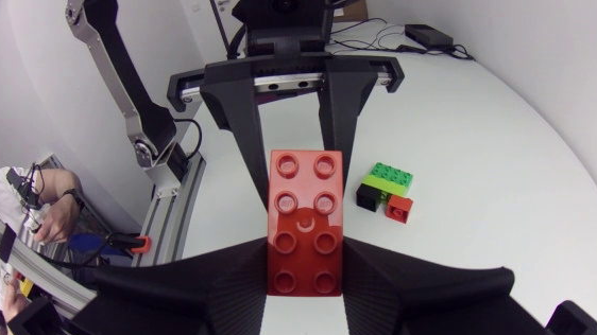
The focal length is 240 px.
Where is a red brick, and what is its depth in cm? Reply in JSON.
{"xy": [304, 201], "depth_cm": 9.9}
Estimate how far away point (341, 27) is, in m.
1.15
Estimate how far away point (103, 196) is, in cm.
101.0
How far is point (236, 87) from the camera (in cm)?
12.2
